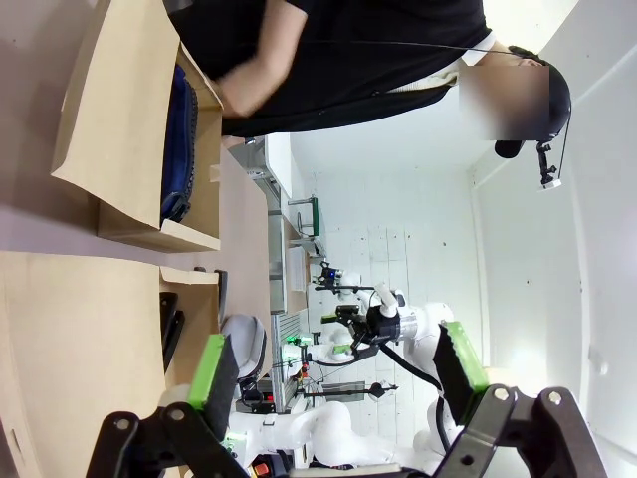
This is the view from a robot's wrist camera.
[request] Tell me if the spot at pixel 128,283 is beyond 0.2 m from the camera. True or false?
[reply] true
[request] Estimate depth: the spot at pixel 542,196. A rough figure will do.
[reply] about 2.3 m
[request] depth from camera for the spot at pixel 357,224
A rough figure will do.
[reply] about 3.8 m
[request] camera to the spot at pixel 392,406 longer than camera to the spot at pixel 563,200? True or false?
[reply] true
[request] How far does the spot at pixel 128,283 sit from the spot at pixel 392,406? A rough figure will do.
[reply] about 3.6 m
[request] How far back from the lens is the spot at pixel 470,248? A rough figure will do.
[reply] about 3.6 m
[request] Are the camera and the spot at pixel 430,292 separated by more than 2 m? True or false?
[reply] true
